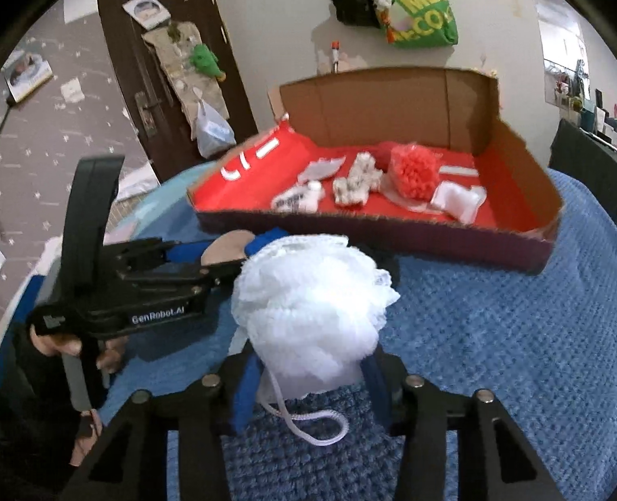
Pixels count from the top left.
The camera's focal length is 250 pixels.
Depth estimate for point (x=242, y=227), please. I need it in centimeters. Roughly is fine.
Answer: Around 25cm.
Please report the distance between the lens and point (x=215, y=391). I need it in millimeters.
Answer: It's roughly 69mm from the lens.
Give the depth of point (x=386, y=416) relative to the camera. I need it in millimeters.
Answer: The depth is 66mm.
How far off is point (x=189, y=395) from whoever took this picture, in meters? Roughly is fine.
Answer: 0.07m or so.
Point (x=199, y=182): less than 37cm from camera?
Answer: Yes.
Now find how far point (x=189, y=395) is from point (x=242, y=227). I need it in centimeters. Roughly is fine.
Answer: They're about 20cm apart.
